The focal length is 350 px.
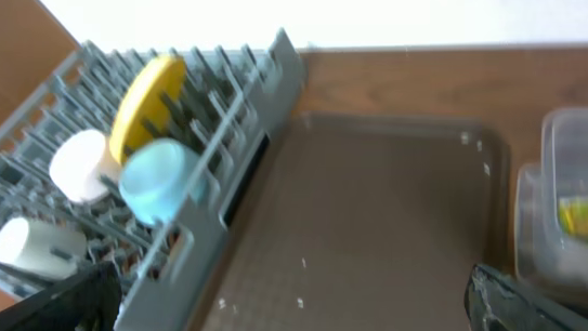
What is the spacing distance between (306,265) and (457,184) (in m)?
0.196

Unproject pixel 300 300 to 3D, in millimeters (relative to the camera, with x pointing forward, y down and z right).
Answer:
(384, 147, 7)

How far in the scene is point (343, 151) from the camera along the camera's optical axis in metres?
0.481

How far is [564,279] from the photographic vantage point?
1.024 feet

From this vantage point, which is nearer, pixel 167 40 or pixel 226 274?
pixel 226 274

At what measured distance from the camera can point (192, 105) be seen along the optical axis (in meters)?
0.552

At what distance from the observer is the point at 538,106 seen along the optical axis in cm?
43.5

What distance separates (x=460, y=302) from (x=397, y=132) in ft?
0.731

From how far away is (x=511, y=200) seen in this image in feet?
1.221

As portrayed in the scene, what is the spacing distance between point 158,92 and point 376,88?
316 mm

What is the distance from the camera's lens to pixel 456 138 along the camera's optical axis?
0.439m

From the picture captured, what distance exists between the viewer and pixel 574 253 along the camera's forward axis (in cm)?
25.2

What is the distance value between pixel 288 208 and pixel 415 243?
160 millimetres

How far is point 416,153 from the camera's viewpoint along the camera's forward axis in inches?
17.54

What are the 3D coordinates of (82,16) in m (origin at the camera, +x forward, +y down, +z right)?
(0.810, -0.350, -0.496)

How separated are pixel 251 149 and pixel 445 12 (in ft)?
1.097

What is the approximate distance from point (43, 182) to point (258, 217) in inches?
17.88

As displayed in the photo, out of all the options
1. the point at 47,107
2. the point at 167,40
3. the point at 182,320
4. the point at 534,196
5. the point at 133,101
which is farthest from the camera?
the point at 167,40

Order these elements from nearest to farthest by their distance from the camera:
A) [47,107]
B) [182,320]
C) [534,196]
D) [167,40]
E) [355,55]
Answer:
[534,196]
[182,320]
[355,55]
[47,107]
[167,40]

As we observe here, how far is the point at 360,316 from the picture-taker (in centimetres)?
35.6

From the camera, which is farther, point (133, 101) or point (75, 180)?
point (75, 180)

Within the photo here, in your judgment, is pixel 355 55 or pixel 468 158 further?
pixel 355 55

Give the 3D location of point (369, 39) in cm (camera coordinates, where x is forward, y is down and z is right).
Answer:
(57.7, -20.7, 12.4)
